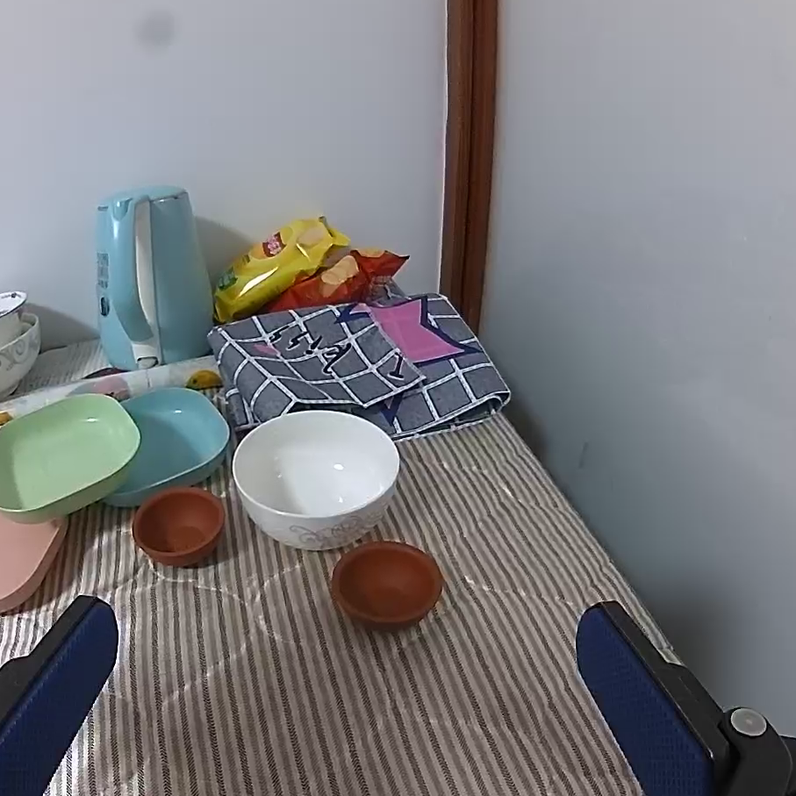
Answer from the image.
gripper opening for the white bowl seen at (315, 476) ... 11.8 centimeters.
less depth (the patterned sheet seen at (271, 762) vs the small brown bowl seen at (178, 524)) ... The patterned sheet.
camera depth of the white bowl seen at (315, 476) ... 43.6 centimeters.
